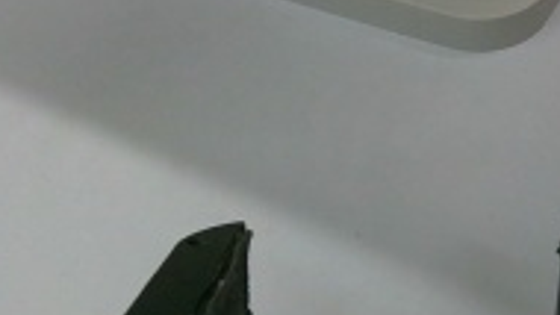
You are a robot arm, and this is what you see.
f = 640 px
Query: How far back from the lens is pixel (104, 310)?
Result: 16.4 centimeters.
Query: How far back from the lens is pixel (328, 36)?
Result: 21.1 centimeters.
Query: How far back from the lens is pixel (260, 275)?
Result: 16.0 centimeters.
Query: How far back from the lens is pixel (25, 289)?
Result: 17.3 centimeters.
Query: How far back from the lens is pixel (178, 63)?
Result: 21.8 centimeters.
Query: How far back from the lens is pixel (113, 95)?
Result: 21.4 centimeters.
